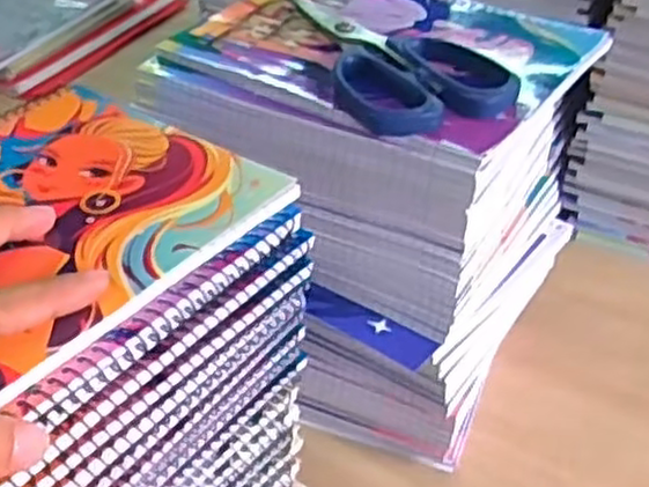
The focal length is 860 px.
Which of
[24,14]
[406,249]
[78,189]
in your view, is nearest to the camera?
[78,189]

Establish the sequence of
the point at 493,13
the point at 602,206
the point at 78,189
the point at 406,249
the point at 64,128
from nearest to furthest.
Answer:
the point at 78,189
the point at 64,128
the point at 406,249
the point at 493,13
the point at 602,206

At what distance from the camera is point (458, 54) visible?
17.11 inches

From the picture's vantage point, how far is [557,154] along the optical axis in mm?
699

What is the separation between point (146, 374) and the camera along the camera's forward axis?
0.310 m

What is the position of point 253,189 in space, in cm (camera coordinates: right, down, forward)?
(-2.9, -2.2, 35.2)

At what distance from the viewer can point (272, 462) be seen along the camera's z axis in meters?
0.441

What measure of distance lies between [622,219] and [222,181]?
0.437 meters

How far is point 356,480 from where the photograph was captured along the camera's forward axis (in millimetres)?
528

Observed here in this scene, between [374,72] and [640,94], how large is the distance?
0.300 metres

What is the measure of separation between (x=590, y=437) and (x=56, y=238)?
357 mm

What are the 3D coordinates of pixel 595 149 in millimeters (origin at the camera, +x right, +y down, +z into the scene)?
(208, -72, 680)

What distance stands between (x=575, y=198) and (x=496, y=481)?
282 mm

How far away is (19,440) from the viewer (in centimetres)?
24.9

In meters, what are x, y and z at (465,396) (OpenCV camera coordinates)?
(0.081, 0.088, 0.501)

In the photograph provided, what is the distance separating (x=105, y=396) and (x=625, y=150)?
0.497 metres

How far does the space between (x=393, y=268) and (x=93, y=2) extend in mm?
723

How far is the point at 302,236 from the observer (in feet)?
1.231

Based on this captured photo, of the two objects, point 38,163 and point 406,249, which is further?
point 406,249

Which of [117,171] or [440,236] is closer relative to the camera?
[117,171]

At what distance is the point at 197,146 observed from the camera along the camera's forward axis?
1.250 feet

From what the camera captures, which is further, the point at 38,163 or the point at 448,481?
the point at 448,481

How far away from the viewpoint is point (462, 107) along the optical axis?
0.402m
